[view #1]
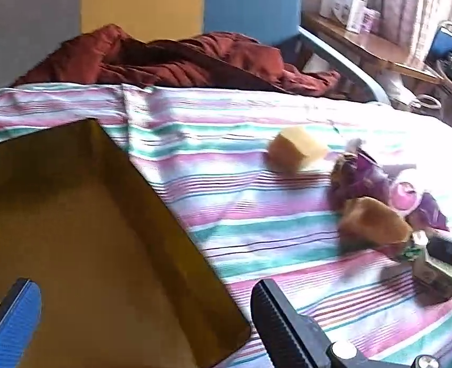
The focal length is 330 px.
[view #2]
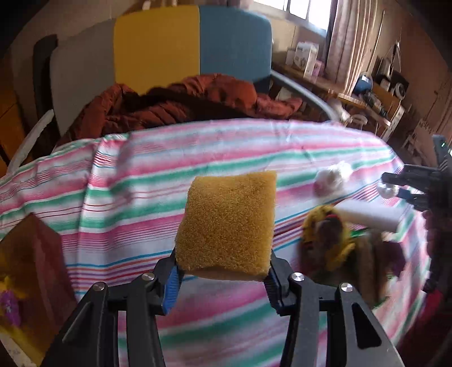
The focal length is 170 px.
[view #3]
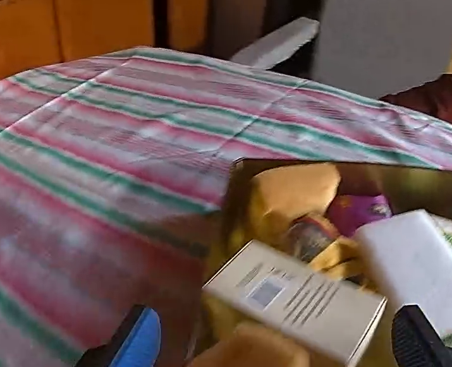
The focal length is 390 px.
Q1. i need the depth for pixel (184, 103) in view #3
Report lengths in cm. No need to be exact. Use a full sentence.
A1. The distance from the camera to pixel (184, 103) in view #3 comes out to 55 cm.

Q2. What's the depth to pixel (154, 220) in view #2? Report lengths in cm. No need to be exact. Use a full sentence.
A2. The distance from the camera to pixel (154, 220) in view #2 comes out to 17 cm.

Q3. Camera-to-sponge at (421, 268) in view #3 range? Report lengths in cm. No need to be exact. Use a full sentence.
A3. Seen from the camera, the sponge at (421, 268) in view #3 lies at a depth of 22 cm.

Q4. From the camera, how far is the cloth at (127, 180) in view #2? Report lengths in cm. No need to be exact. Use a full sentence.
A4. The estimated depth of the cloth at (127, 180) in view #2 from the camera is 20 cm.

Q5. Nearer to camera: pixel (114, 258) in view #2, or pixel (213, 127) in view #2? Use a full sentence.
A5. Of pixel (114, 258) in view #2 and pixel (213, 127) in view #2, the lower depth value goes to pixel (114, 258) in view #2.

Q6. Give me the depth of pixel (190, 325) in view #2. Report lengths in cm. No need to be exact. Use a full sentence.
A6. Pixel (190, 325) in view #2 sits 12 cm from the camera.

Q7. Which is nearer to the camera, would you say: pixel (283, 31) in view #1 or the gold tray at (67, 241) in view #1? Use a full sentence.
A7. From the camera's viewpoint, the closer of pixel (283, 31) in view #1 and the gold tray at (67, 241) in view #1 is the gold tray at (67, 241) in view #1.

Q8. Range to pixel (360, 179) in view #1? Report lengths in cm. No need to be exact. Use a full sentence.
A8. Pixel (360, 179) in view #1 sits 36 cm from the camera.

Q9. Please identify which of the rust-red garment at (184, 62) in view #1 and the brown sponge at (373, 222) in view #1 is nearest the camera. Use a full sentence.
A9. Of the rust-red garment at (184, 62) in view #1 and the brown sponge at (373, 222) in view #1, nearest the camera position is the brown sponge.

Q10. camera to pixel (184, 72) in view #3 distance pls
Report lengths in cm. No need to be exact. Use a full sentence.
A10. Pixel (184, 72) in view #3 lies at roughly 64 cm from the camera.

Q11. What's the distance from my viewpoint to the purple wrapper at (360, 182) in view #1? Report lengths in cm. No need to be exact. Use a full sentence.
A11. The purple wrapper at (360, 182) in view #1 has a depth from the camera of 35 cm.

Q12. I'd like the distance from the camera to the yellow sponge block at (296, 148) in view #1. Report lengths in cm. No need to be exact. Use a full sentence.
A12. From the lens, the yellow sponge block at (296, 148) in view #1 is about 41 cm away.

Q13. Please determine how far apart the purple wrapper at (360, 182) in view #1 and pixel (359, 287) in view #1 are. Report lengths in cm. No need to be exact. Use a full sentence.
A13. Between the purple wrapper at (360, 182) in view #1 and pixel (359, 287) in view #1, the distance is 12 cm.

